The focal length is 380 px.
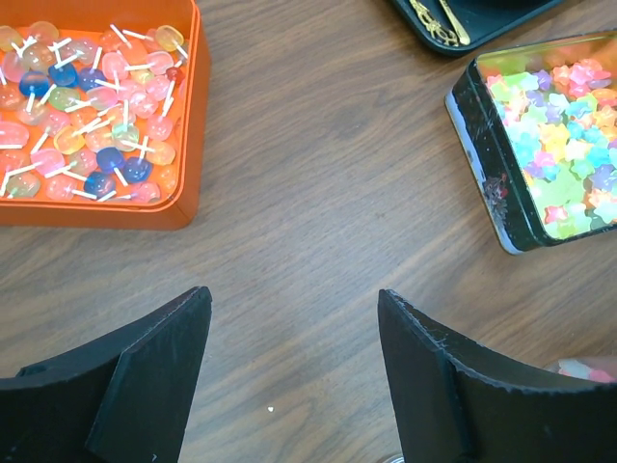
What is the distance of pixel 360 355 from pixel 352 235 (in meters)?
0.098

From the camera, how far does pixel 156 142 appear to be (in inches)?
12.44

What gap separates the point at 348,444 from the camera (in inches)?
11.18

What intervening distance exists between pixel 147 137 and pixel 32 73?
0.367 ft

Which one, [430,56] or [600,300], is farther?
[430,56]

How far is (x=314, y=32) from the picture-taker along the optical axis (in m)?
0.368

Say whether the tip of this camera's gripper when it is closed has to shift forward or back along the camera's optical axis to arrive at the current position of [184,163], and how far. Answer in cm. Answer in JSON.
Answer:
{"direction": "forward", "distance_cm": 12.1}

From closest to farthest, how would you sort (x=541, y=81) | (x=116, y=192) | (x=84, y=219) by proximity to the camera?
1. (x=84, y=219)
2. (x=116, y=192)
3. (x=541, y=81)

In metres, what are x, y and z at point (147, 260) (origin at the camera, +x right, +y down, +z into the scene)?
(-0.134, 0.021, 0.300)

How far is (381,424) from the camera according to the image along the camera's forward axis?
289 mm

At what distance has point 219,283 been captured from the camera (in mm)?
302

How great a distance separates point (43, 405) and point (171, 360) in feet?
0.168

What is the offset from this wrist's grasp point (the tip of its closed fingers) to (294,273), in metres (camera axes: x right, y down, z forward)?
(-0.008, 0.007, 0.162)

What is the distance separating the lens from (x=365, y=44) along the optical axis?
1.214ft

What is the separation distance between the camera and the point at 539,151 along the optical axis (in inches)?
13.66

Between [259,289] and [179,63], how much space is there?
21.5 centimetres

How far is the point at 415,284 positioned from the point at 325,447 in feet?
0.479

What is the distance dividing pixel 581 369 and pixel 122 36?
487mm

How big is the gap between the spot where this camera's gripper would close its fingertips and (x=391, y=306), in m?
0.040

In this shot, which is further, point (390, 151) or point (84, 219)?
point (390, 151)

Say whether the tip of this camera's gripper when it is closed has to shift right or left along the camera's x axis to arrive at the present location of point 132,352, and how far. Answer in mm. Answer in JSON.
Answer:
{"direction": "left", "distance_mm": 33}

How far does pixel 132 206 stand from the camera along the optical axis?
256 mm

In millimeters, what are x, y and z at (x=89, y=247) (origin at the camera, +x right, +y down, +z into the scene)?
(-180, 10, 298)

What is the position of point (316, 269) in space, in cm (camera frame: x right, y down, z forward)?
(0.2, 2.9, 31.3)

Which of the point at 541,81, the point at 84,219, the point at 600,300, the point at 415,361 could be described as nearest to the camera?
the point at 415,361

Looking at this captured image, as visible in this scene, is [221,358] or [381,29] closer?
[221,358]

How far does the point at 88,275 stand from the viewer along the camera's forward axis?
293mm
